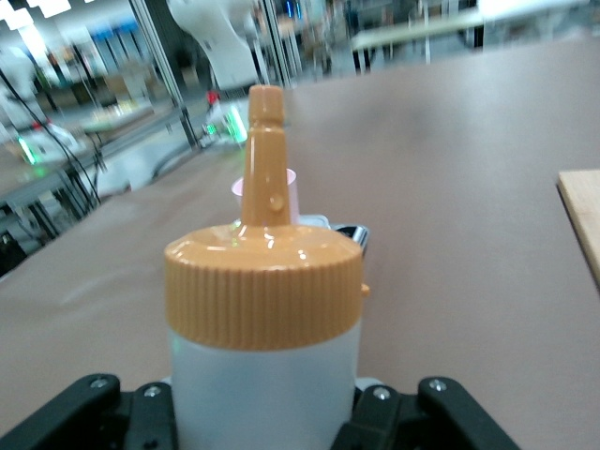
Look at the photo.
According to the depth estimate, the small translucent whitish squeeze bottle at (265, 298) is 3 in from the camera.
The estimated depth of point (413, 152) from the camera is 28 in.
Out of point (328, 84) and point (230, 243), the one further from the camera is point (328, 84).
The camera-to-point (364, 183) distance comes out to 25 in.
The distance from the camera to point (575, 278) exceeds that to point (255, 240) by 11 in.
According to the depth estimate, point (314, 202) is 25 in from the camera.
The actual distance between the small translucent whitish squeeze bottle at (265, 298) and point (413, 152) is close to 27 in.
